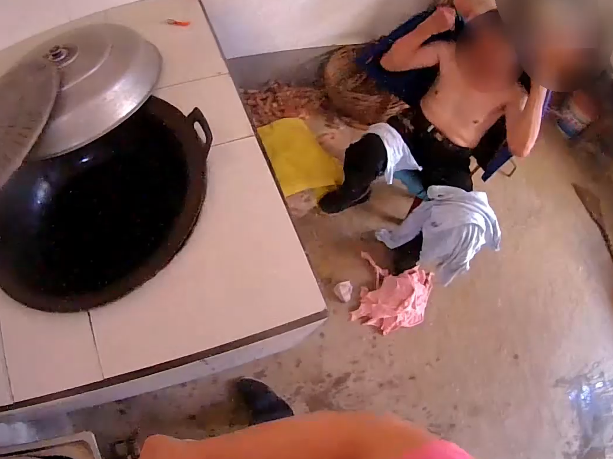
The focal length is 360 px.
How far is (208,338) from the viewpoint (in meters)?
0.604

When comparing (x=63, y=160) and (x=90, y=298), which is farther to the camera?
(x=63, y=160)

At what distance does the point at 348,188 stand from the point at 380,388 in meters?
0.734

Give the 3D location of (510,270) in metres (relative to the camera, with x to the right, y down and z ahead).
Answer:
(0.969, 0.181, 1.509)

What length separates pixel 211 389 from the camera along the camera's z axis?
1097 mm

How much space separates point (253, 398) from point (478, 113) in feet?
4.105

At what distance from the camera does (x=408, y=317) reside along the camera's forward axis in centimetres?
134.8

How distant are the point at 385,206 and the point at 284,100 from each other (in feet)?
2.397

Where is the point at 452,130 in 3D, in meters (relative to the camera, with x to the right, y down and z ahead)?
(0.520, -0.353, 1.176)

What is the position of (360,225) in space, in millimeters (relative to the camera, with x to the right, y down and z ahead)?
(226, -16, 1496)

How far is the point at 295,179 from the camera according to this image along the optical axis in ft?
4.679

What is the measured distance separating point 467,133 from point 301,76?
2.897ft

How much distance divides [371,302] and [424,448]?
3.634ft

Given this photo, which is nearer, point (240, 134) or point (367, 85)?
point (240, 134)

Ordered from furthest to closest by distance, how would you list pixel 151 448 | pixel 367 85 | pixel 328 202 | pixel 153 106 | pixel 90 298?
pixel 367 85, pixel 328 202, pixel 153 106, pixel 90 298, pixel 151 448

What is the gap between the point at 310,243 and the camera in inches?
51.39

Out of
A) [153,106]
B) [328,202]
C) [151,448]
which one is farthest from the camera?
[328,202]

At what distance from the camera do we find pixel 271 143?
1459 mm

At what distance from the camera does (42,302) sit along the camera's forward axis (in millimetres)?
559

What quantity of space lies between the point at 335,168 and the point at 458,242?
0.652 metres

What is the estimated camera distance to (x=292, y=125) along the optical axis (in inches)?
60.43

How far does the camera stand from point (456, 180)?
1.295 meters

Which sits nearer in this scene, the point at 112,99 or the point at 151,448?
the point at 151,448
